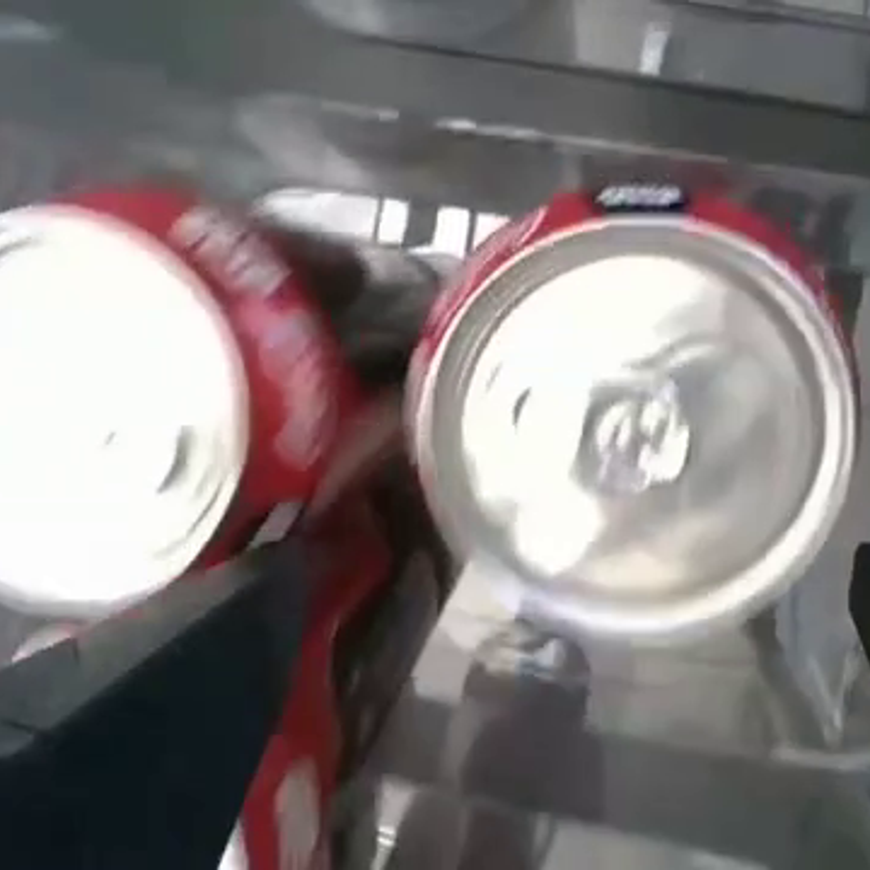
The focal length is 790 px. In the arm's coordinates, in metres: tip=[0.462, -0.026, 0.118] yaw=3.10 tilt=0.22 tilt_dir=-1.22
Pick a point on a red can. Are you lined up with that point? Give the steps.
Red can: at (634, 436)
Where the gripper would land: (594, 578)
Offset right in the picture ≈ 0.004 m
Offset up in the picture ≈ 0.022 m
Picture right, in the arm's axes = (cos(yaw), sin(yaw)) = (cos(3.10), sin(3.10)) = (-0.999, 0.042)
Picture up, in the arm's axes = (-sin(yaw), cos(yaw)) = (-0.042, -0.999)
Move = offset right * picture right + offset up * picture up = 0.004 * (-0.999, 0.042) + 0.022 * (-0.042, -0.999) = (-0.005, -0.022) m
Goal = tip + move = (0.462, -0.026) + (-0.005, -0.022) = (0.457, -0.048) m
Distance to move = sqrt((-0.005)^2 + (-0.022)^2) = 0.023 m
Lined up (within 0.02 m)? 0.023 >= 0.02, so no
